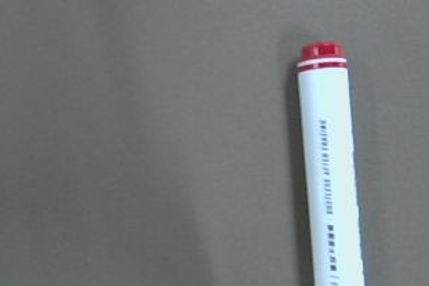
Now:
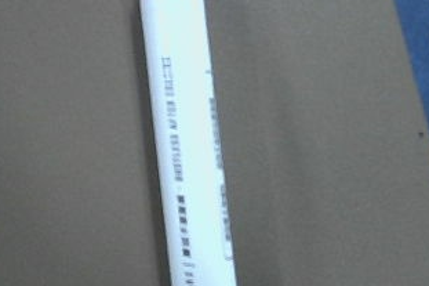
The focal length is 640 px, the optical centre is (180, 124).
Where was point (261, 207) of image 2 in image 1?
[376, 234]
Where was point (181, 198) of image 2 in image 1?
[330, 227]
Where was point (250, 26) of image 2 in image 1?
[373, 95]
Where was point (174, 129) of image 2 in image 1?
[327, 175]
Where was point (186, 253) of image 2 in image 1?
[333, 268]
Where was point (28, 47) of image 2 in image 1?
[204, 102]
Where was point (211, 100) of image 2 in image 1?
[352, 153]
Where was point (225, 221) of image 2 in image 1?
[360, 245]
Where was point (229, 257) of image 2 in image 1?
[362, 272]
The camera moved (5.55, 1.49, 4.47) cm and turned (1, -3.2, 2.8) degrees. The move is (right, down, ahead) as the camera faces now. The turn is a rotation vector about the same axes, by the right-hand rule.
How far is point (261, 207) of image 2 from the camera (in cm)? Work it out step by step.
In image 1: (376, 234)
Lens distortion: small
Corrected for the turn = (376, 234) rotated by (-1, 3.2, -2.8) degrees = (422, 237)
Parallax in x = 422 - 261 = 161 px
Pixels from centre = 422 - 180 = 242 px
Depth = (focal length · move right - pixels from centre · move ahead) / parallax = (640 · 5.55 - 242 · 4.47) / 161 = (3552 - 1081.74) / 161 = 2470.26 / 161 = 15.3 cm
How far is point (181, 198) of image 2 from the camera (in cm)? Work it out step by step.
In image 1: (330, 227)
Lens distortion: small
Corrected for the turn = (330, 227) rotated by (-1, 3.2, -2.8) degrees = (374, 232)
Parallax in x = 374 - 181 = 193 px
Pixels from centre = 374 - 180 = 194 px
Depth = (focal length · move right - pixels from centre · move ahead) / parallax = (640 · 5.55 - 194 · 4.47) / 193 = (3552 - 867.18) / 193 = 2684.82 / 193 = 13.9 cm
